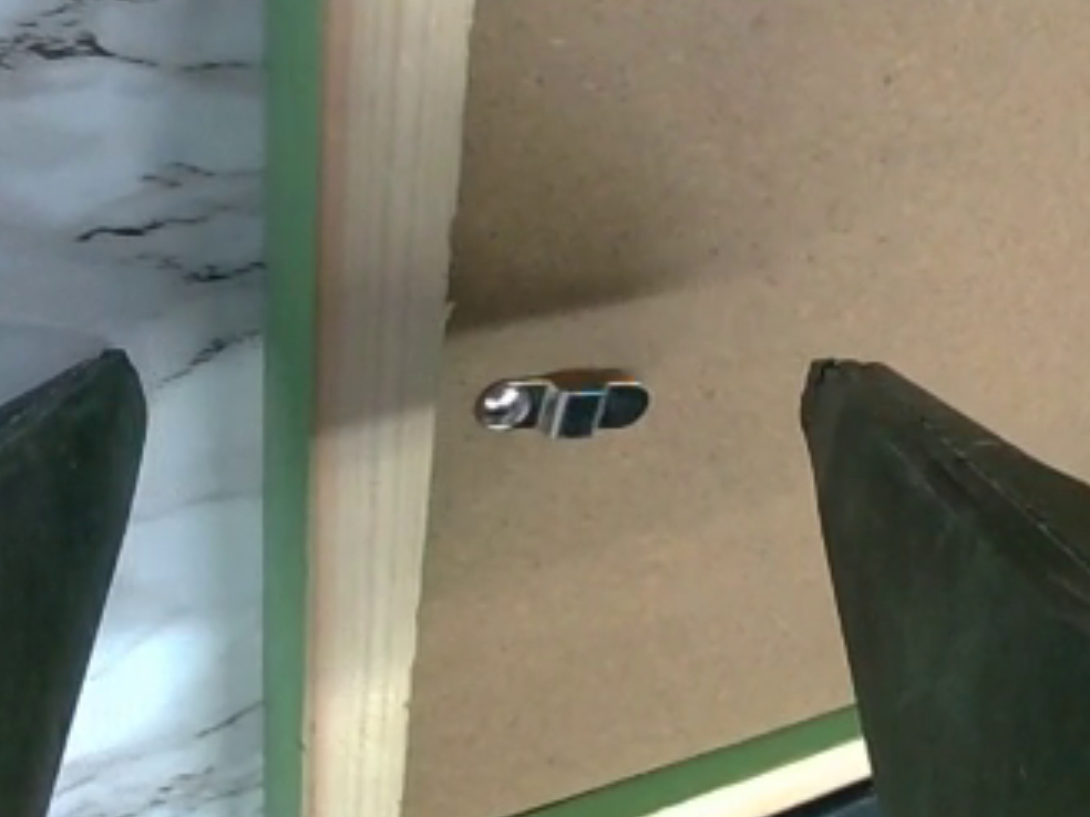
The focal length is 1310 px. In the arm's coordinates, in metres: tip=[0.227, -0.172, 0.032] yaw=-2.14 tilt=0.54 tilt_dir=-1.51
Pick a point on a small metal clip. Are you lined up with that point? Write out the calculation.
Small metal clip: pixel (569, 400)
Spot straight below the gripper: (456, 360)
Error right in the image ≈ 0.019 m
Error up in the image ≈ -0.018 m
Image right, in the arm's axes = (cos(yaw), sin(yaw)) = (cos(-2.14), sin(-2.14)) = (-0.539, -0.842)
Image up, in the arm's axes = (-sin(yaw), cos(yaw)) = (0.842, -0.539)
Move = error right × image right + error up × image up = 0.019 × (-0.539, -0.842) + (-0.018) × (0.842, -0.539) = (-0.025, -0.006) m
Goal = tip + move = (0.227, -0.172) + (-0.025, -0.006) = (0.202, -0.178) m
Distance to move = √((-0.025)² + (-0.006)²) = 0.026 m
Lined up (within 0.02 m)? 0.026 ≥ 0.02, so no
